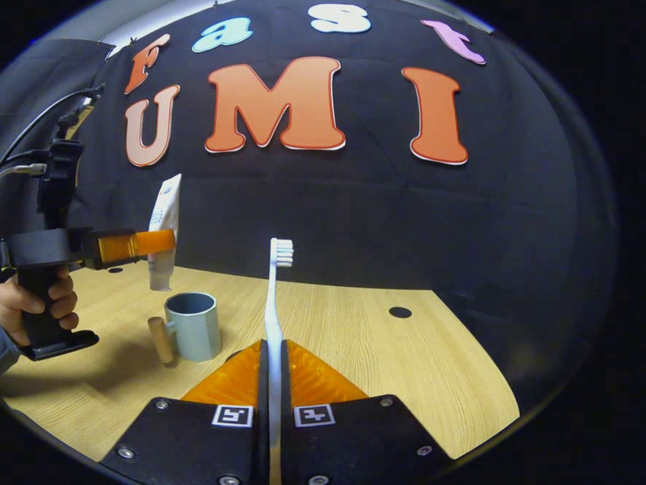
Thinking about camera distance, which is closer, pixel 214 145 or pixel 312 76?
pixel 312 76

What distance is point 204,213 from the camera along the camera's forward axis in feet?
1.954

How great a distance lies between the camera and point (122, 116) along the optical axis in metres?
0.520

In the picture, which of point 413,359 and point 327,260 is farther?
point 327,260

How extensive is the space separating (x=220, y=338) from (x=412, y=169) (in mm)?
538

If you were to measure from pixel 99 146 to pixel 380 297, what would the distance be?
1.235 m

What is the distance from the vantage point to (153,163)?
566 mm

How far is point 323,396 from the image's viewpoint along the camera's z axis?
0.078 metres

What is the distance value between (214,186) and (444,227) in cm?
60.6

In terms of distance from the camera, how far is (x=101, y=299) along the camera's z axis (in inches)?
12.87

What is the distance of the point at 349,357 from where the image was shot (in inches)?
12.14

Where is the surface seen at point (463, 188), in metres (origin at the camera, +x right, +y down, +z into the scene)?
(0.349, -0.142, 0.476)

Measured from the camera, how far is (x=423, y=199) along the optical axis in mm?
505

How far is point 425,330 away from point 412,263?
0.218 metres

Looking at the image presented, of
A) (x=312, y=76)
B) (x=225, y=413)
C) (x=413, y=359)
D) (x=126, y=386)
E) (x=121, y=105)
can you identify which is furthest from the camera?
(x=121, y=105)

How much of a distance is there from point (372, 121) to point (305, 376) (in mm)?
542

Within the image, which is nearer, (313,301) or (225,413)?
(225,413)

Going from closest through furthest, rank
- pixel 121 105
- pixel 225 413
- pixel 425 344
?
pixel 225 413 < pixel 425 344 < pixel 121 105

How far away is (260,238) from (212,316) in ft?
1.175

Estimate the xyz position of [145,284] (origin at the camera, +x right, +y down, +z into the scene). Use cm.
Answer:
(-44.5, 12.5, 46.4)

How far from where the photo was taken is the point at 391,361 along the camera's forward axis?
0.970ft

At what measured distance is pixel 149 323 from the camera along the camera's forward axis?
0.636 feet

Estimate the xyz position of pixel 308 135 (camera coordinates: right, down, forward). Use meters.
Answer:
(-0.021, -0.280, 0.490)
